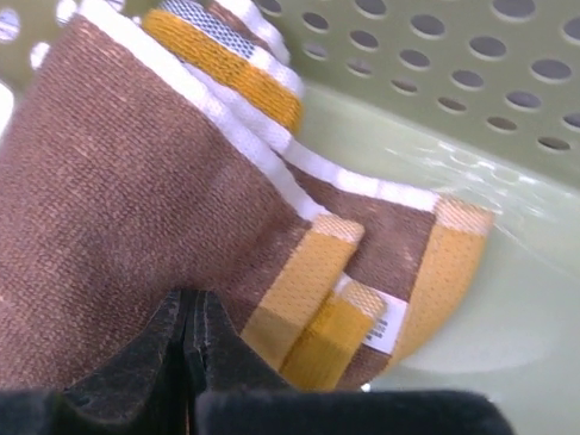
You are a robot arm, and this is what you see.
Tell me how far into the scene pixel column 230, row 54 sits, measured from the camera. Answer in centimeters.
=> about 15.7 centimeters
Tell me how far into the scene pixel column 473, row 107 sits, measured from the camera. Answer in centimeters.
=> about 15.6 centimeters
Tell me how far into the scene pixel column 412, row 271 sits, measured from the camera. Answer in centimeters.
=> about 16.3 centimeters
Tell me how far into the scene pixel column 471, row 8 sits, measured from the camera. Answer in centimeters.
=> about 11.9 centimeters
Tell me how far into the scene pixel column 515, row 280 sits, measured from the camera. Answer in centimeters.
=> about 16.9 centimeters
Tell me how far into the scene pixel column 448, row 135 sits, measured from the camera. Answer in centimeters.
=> about 17.5 centimeters
